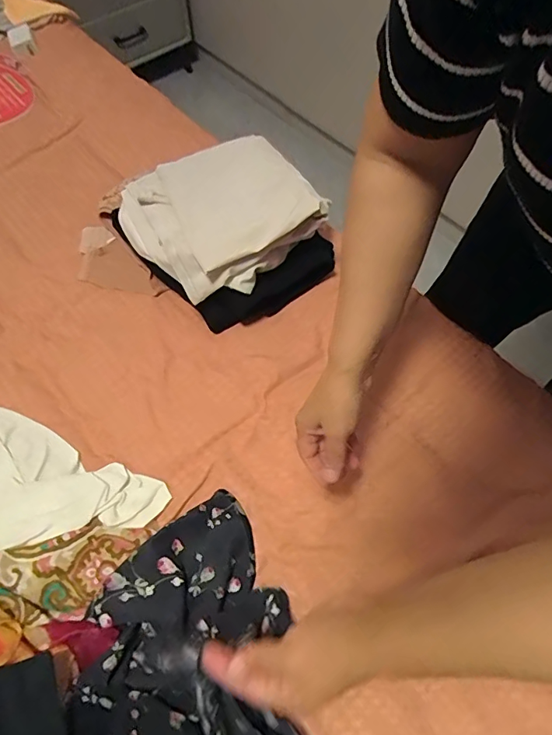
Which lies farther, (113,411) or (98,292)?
(98,292)

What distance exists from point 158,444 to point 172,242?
0.899 feet

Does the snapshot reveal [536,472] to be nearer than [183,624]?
No

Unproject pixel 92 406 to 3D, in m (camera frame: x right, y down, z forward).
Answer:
(-0.260, 0.056, 0.657)

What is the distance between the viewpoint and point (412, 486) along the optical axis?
58.7 cm

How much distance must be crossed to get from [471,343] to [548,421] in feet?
0.479

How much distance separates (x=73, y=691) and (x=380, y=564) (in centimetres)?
35.0

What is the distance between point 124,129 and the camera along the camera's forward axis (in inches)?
39.06

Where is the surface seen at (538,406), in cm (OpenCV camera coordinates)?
(35.2, 5.3, 62.1)

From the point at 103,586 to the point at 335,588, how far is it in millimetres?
259

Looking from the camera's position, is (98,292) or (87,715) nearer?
(87,715)

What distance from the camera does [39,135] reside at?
918mm

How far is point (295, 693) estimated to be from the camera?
33.1 centimetres

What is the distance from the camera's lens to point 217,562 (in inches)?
21.41

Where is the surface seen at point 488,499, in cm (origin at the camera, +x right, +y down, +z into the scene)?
(26.4, 16.4, 57.4)

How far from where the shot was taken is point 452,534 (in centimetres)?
55.7

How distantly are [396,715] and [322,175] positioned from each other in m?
1.705

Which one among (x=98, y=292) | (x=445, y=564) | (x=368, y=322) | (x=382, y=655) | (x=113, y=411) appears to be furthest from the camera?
(x=98, y=292)

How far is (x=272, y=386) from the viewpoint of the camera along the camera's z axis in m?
0.660

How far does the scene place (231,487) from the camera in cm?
58.6

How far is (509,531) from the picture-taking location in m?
0.553

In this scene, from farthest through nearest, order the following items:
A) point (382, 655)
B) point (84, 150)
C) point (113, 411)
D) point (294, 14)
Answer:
point (294, 14) > point (84, 150) > point (113, 411) > point (382, 655)

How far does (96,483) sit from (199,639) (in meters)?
0.230
